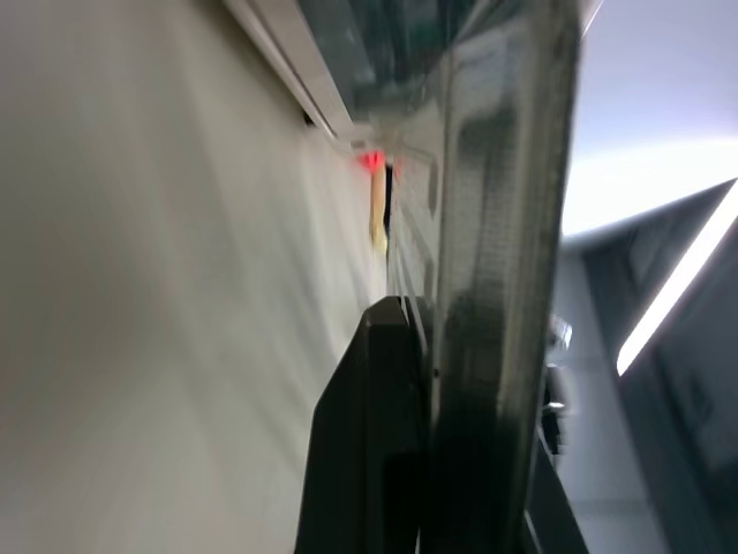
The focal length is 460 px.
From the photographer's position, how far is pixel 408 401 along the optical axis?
63 millimetres

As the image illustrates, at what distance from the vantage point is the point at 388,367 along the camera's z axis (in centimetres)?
6.7
